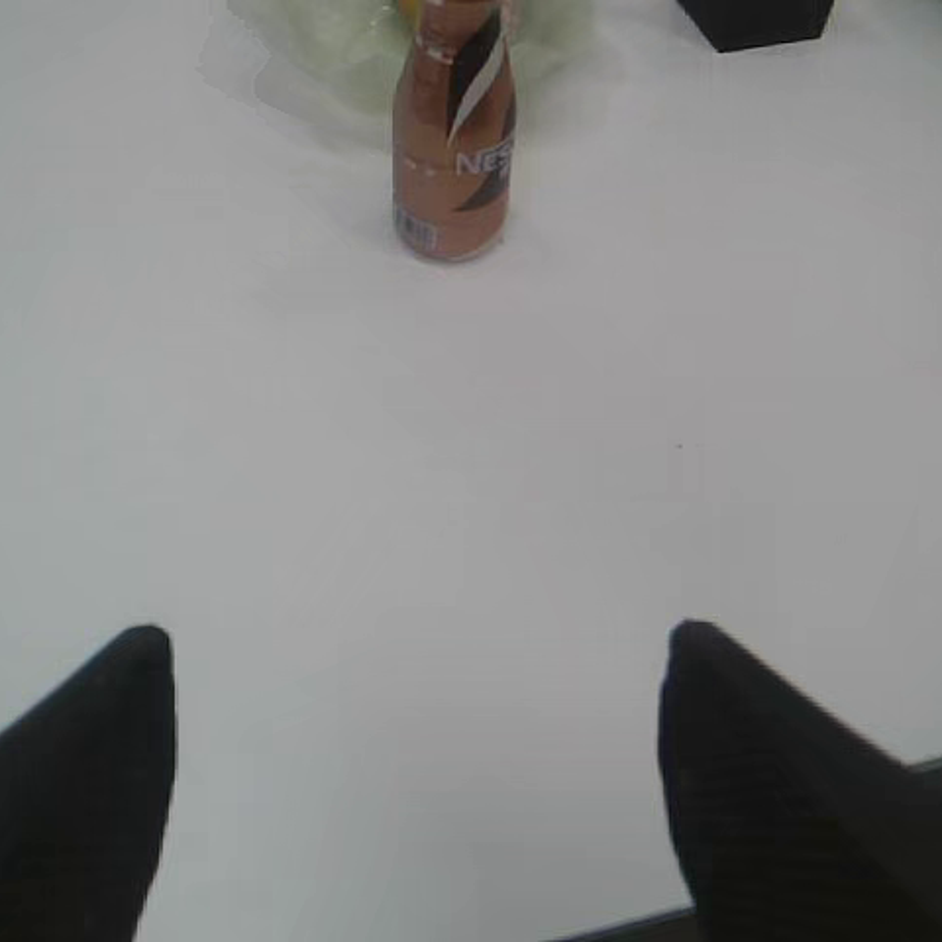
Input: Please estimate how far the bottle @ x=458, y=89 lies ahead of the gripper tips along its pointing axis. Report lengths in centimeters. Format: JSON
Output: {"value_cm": 34.2}
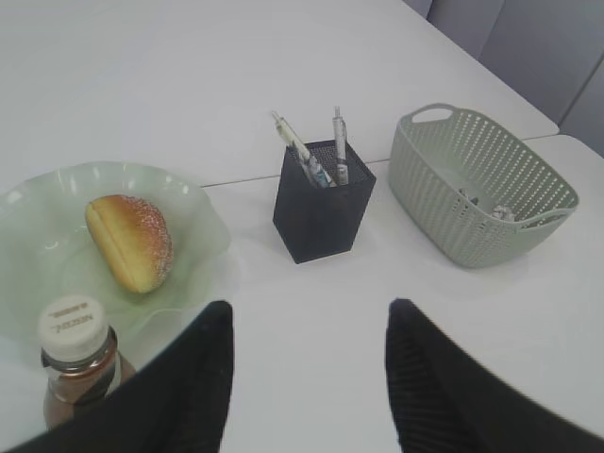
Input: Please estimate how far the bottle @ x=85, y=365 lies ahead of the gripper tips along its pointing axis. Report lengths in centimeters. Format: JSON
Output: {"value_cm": 9.8}
